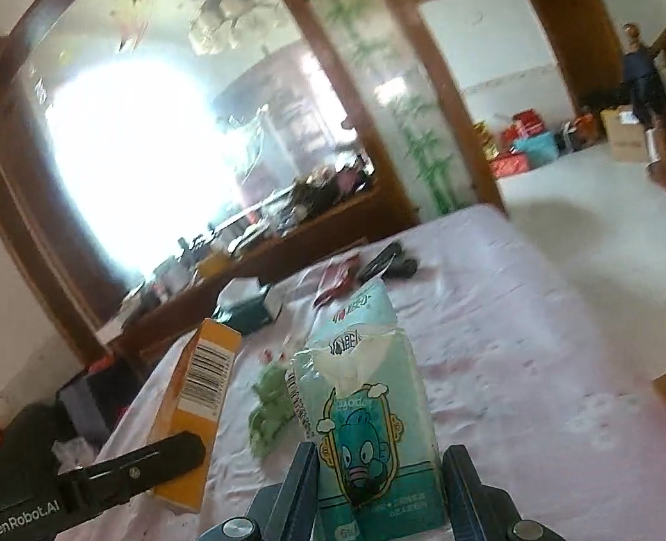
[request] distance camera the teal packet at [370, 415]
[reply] 10.5 cm
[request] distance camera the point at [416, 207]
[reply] 120.7 cm
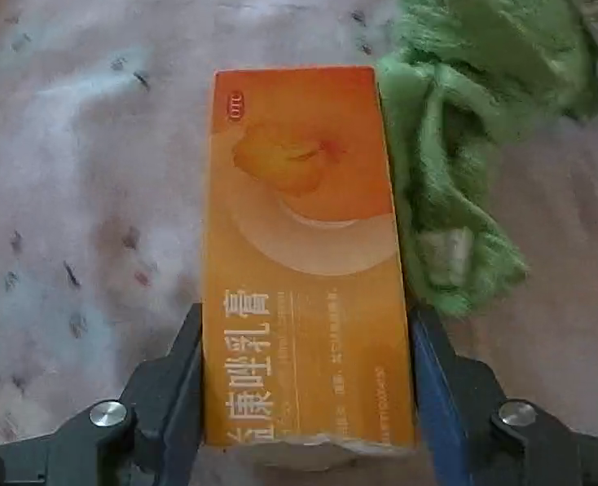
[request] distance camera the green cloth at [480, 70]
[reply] 13.0 cm
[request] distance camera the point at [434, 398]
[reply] 9.3 cm
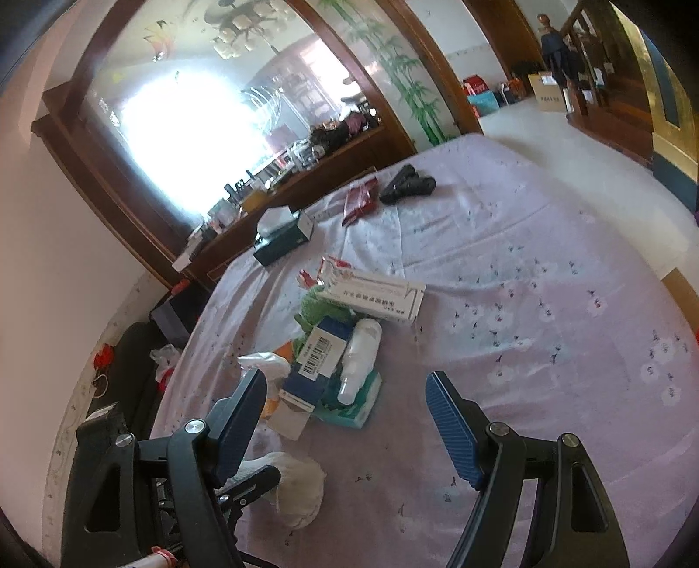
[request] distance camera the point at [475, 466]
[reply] 6.1 cm
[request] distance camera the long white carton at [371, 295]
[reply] 29.0 cm
